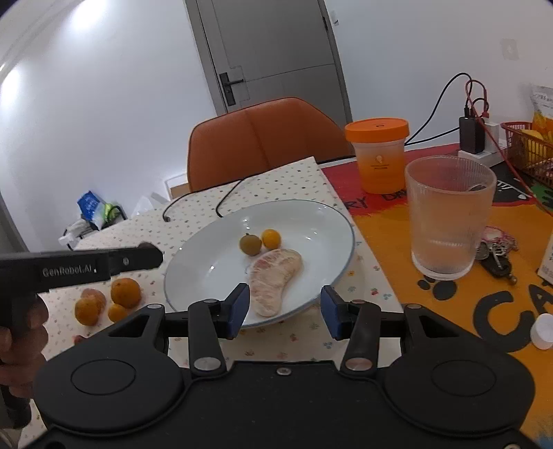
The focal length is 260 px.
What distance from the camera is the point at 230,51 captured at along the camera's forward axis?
54.02 inches

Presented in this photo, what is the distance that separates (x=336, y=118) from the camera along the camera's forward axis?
5.453 ft

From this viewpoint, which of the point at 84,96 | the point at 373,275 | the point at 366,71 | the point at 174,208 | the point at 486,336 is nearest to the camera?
the point at 486,336

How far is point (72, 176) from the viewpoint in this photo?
160.7cm

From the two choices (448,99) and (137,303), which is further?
(448,99)

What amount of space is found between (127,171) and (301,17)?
168.2cm

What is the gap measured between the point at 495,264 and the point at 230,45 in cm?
177.8

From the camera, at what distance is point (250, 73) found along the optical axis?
4.805 ft

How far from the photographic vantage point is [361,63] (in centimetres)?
118.8

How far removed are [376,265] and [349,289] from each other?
41 millimetres

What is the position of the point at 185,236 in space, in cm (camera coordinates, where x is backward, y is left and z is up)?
(-42.1, 16.9, -1.3)

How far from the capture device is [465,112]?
35.3 cm

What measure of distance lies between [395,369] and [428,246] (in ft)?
0.619

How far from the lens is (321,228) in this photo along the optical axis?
0.978 feet

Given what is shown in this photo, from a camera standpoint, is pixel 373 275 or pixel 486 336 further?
pixel 373 275

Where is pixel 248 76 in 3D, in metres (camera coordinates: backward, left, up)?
(-1.471, 0.230, 0.997)

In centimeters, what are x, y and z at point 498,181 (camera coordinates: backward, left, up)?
(-32.9, -37.5, 8.2)

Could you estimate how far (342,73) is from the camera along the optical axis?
58.96 inches

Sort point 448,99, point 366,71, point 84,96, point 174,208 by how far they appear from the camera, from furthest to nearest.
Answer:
point 84,96
point 366,71
point 448,99
point 174,208

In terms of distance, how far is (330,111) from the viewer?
64.52 inches

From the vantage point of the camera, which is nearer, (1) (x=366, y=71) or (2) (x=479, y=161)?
(2) (x=479, y=161)

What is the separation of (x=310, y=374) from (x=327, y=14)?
6.331 ft

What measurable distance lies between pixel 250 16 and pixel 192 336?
1866 mm
